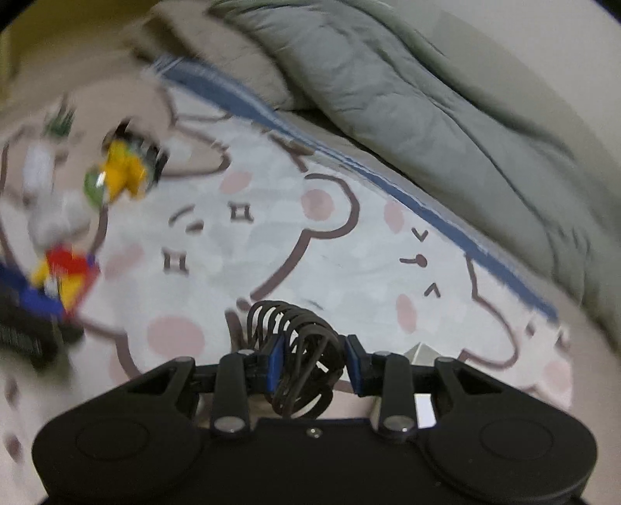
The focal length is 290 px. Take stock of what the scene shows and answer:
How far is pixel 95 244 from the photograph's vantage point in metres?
0.23

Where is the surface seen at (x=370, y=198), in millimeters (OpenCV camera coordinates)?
(70, -95, 368)

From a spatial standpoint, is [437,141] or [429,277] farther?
[437,141]

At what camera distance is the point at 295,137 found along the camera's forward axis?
17.80 inches

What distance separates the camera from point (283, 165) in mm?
374

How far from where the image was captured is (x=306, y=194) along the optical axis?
354mm

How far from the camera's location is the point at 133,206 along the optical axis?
27.6cm

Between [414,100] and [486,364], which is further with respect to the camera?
[414,100]

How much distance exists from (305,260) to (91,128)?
38.2 cm

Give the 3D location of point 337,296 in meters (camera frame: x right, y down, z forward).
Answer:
(0.021, 0.027, 0.291)

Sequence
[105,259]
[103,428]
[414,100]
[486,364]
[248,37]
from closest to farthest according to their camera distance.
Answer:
[103,428]
[105,259]
[486,364]
[248,37]
[414,100]

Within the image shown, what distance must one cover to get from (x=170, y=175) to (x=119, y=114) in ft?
0.59

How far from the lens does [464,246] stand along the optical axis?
15.41 inches

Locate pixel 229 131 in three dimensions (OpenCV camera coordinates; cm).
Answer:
(-13.2, -20.9, 38.6)

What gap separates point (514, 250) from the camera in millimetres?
504

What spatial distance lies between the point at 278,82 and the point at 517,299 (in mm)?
594

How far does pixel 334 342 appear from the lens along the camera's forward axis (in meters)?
0.13

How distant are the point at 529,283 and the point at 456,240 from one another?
23.9 cm

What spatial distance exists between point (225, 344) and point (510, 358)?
1.219 feet

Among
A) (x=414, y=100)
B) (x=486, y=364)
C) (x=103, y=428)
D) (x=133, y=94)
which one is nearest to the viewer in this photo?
(x=103, y=428)

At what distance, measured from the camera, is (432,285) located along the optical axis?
33.9 cm

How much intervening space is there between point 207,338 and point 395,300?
0.20m

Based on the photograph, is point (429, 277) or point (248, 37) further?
point (248, 37)
